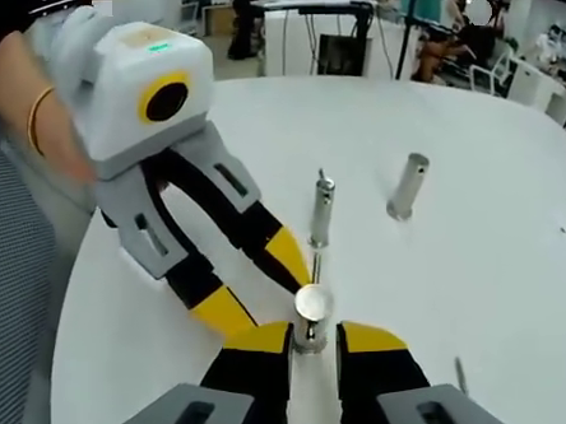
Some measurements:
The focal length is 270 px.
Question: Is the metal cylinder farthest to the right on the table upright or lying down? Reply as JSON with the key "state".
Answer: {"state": "upright"}

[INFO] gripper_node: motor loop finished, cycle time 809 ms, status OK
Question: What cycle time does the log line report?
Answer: 809 ms

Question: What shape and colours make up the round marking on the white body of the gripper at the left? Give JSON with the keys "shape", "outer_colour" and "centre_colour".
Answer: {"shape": "ring", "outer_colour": "yellow", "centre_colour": "black"}

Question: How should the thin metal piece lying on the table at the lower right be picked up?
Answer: Pinch it gently with the fingertips

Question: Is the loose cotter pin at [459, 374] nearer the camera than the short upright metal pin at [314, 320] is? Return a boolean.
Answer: false

